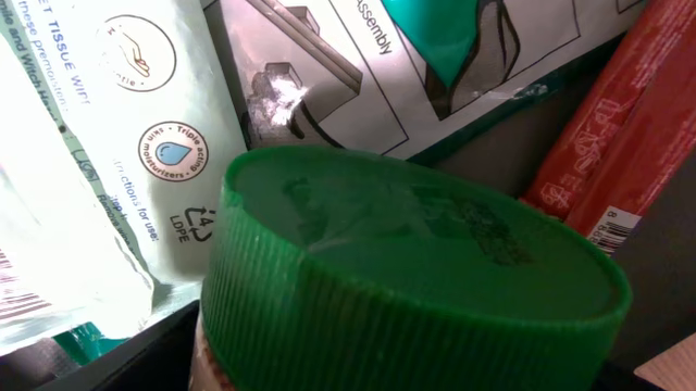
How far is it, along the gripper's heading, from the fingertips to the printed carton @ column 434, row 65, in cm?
1.6 centimetres along the approach axis.

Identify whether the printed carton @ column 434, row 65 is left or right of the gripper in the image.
The answer is right.

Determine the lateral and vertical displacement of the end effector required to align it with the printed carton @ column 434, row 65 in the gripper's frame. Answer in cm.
The gripper should go 2.0 centimetres right and 6.3 centimetres up.

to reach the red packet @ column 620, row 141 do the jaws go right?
yes

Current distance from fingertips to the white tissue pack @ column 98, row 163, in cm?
Close to 6.8 centimetres.

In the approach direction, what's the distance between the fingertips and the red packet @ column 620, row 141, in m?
0.010 metres or so.

